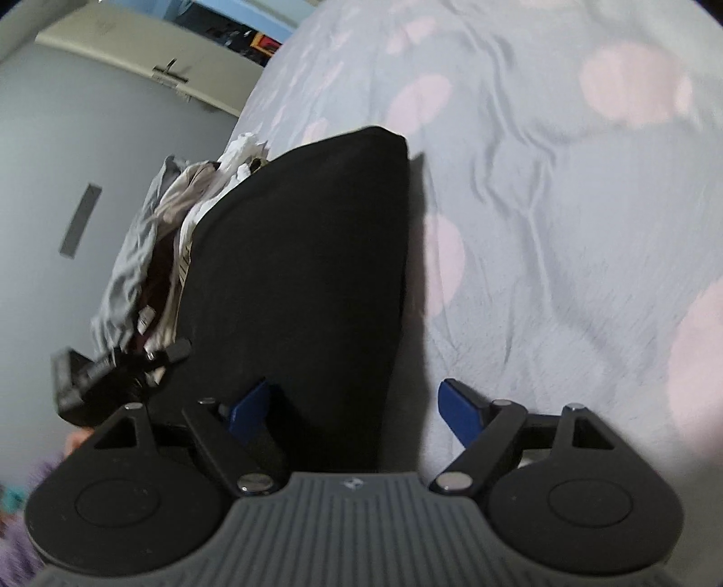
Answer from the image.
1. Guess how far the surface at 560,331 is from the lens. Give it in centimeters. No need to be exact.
12 centimeters
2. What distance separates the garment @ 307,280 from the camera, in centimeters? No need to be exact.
15 centimeters
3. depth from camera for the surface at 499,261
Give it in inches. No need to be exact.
6 inches
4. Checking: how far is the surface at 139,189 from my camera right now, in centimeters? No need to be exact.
148 centimeters
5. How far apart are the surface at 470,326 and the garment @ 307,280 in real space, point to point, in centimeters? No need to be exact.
8 centimeters
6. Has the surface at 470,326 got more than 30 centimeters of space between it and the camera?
no
